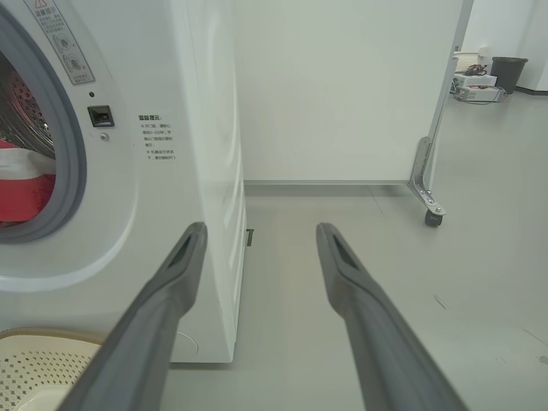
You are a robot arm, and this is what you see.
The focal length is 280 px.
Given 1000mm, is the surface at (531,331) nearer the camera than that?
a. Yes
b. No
a

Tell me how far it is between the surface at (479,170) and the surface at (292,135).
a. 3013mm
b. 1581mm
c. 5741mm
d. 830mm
d

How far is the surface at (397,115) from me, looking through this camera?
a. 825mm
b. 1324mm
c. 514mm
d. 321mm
a

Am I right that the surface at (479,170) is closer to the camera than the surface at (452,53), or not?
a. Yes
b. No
b

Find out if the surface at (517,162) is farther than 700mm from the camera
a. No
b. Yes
b

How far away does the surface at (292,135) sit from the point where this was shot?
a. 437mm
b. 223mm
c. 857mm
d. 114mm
c

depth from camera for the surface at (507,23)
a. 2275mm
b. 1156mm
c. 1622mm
a

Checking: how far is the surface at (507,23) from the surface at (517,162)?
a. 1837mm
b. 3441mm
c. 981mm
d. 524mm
a

